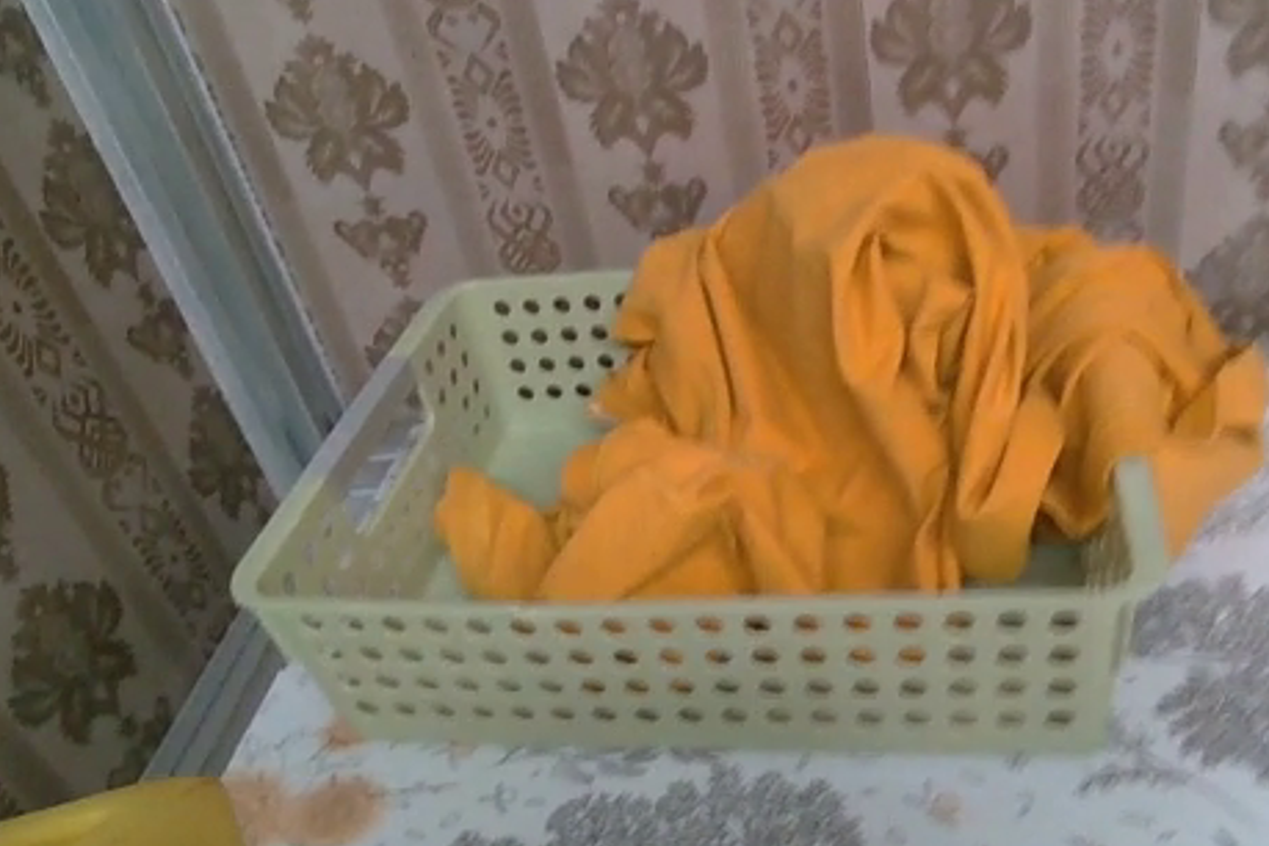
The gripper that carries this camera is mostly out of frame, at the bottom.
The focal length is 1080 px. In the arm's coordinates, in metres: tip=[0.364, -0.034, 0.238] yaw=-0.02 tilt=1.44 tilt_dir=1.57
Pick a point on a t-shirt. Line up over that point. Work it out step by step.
T-shirt: at (869, 369)
Going straight down, the gripper lands: below the image
Error right in the image: about 0.021 m
Error up in the image: about 0.257 m
Image right, in the arm's axes = (cos(yaw), sin(yaw)) = (cos(-0.02), sin(-0.02)) = (1.000, -0.020)
Image up, in the arm's axes = (-sin(yaw), cos(yaw)) = (0.020, 1.000)
Move = error right * image right + error up * image up = 0.021 * (1.000, -0.020) + 0.257 * (0.020, 1.000) = (0.026, 0.257) m
New position = tip + move = (0.364, -0.034) + (0.026, 0.257) = (0.390, 0.223) m
Distance to move = sqrt(0.026^2 + 0.257^2) = 0.258 m
Lined up before the move (within 0.02 m)? 0.258 >= 0.02, so no
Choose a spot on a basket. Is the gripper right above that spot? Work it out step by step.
Basket: at (689, 659)
Going straight down, the gripper lands: below the image
Error right in the image: about -0.047 m
Error up in the image: about 0.181 m
Image right, in the arm's axes = (cos(yaw), sin(yaw)) = (cos(-0.02), sin(-0.02)) = (1.000, -0.020)
Image up, in the arm's axes = (-sin(yaw), cos(yaw)) = (0.020, 1.000)
Move = error right * image right + error up * image up = -0.047 * (1.000, -0.020) + 0.181 * (0.020, 1.000) = (-0.043, 0.182) m
New position = tip + move = (0.364, -0.034) + (-0.043, 0.182) = (0.321, 0.148) m
Distance to move = sqrt((-0.043)^2 + 0.182^2) = 0.187 m
Lined up (within 0.02 m)? 0.187 >= 0.02, so no
